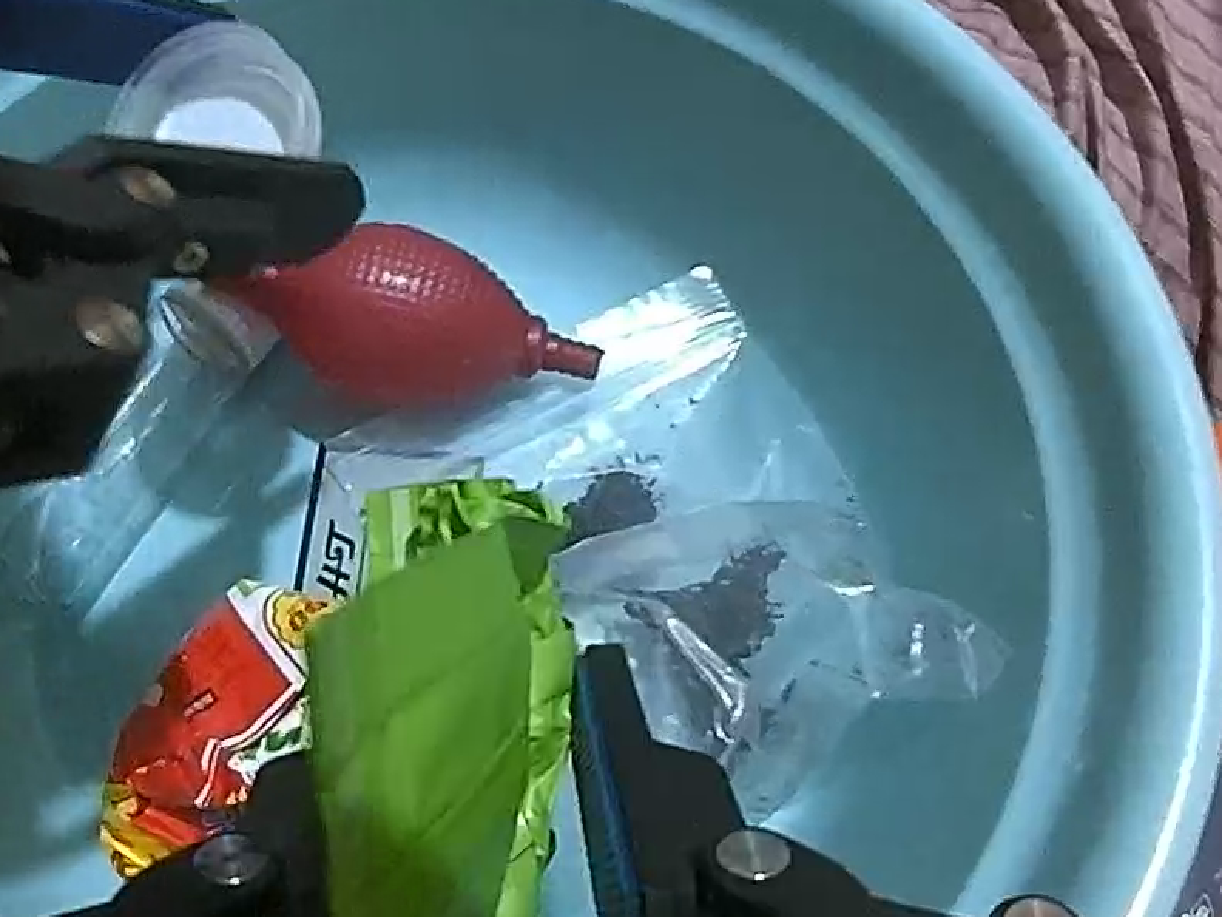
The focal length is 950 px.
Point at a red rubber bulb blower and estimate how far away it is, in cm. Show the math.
Pixel: (414, 320)
Edge pixels: (351, 406), (469, 253)
Size in pixels = sqrt((469 - 351)^2 + (406 - 253)^2) = 193 px
True size: about 4.3 cm
Depth = focal length * true size / size in pixels = 950 * 4.3 / 193 = 21.2 cm
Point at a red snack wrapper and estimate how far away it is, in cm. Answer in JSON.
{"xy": [196, 721], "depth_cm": 15.3}
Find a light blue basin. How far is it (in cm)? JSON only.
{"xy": [1045, 224], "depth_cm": 13.9}
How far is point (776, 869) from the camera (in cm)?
7.4
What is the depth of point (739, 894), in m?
0.071
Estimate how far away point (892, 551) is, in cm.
16.7
